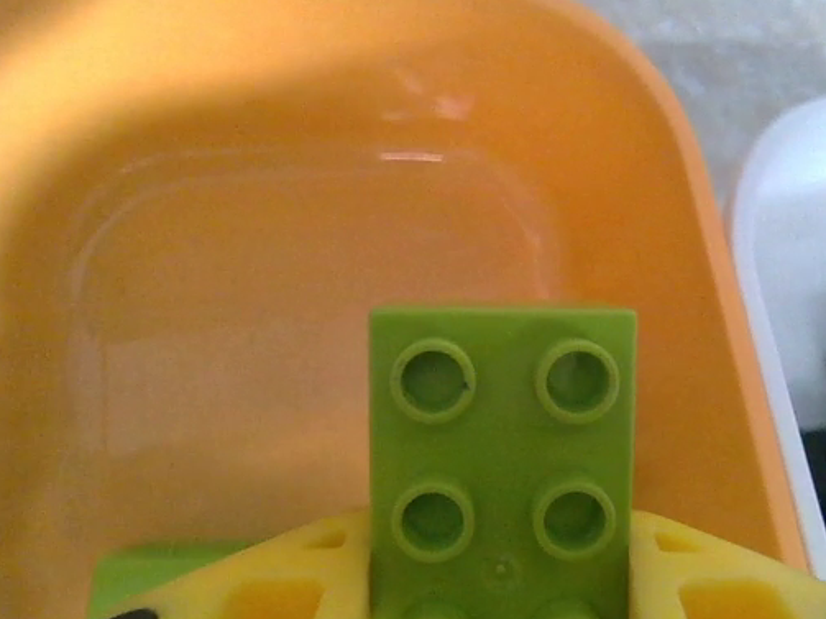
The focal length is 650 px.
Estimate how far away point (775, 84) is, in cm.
25.1
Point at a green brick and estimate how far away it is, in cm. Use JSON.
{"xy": [501, 411], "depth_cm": 7.2}
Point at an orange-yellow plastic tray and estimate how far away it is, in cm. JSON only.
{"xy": [243, 150], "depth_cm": 17.4}
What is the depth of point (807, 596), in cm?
6.7
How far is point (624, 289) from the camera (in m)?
0.169
